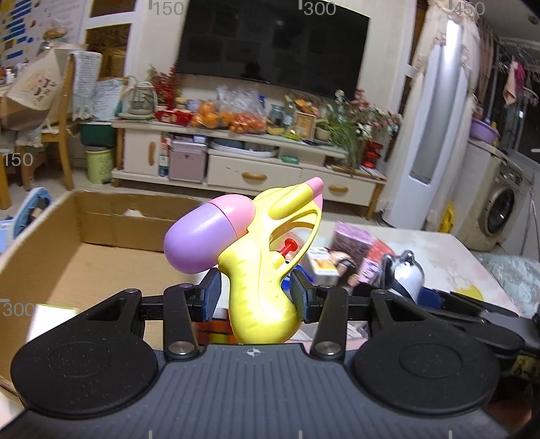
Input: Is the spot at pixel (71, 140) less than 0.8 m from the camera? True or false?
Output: False.
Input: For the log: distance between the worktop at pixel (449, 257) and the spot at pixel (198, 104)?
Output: Approximately 1.35 m.
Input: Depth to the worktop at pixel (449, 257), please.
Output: Approximately 0.54 m.
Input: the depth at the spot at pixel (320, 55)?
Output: Approximately 1.28 m.
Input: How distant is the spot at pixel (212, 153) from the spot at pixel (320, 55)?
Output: Approximately 0.89 m.
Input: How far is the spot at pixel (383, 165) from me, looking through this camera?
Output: Approximately 1.64 m.
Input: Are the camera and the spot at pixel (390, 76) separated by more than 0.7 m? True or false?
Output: True.
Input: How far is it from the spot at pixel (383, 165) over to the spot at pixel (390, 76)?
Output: Approximately 0.64 m.
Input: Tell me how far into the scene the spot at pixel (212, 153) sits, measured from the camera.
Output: Approximately 1.30 m.
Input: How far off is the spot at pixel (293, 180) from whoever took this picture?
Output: Approximately 1.38 m.
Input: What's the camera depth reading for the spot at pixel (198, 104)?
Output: Approximately 1.30 m.
